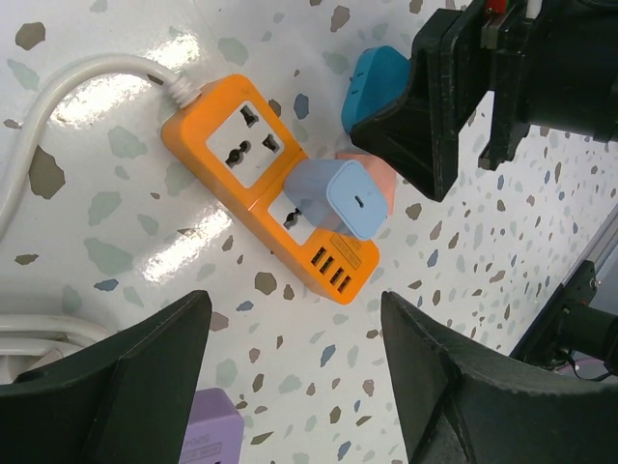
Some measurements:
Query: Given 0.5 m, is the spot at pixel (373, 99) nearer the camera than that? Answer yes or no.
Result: Yes.
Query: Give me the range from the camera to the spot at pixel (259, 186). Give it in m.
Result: About 0.205 m.
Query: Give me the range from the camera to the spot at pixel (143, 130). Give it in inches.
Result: About 7.7 in.
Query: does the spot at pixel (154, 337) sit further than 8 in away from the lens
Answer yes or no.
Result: No.
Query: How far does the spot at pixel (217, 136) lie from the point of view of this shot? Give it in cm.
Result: About 18.7 cm.
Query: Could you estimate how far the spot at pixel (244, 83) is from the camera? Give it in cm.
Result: About 19.1 cm.
